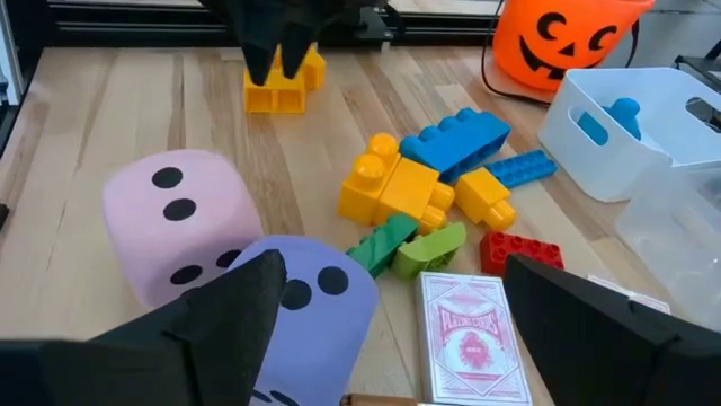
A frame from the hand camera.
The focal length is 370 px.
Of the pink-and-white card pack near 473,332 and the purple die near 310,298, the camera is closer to the purple die.
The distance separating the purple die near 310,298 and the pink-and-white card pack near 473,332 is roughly 13.1cm.
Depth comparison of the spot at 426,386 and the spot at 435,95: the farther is the spot at 435,95.
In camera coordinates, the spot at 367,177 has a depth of 29.1cm.
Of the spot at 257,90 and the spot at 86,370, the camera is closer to the spot at 86,370.
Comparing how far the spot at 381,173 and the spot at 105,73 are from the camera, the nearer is the spot at 381,173.
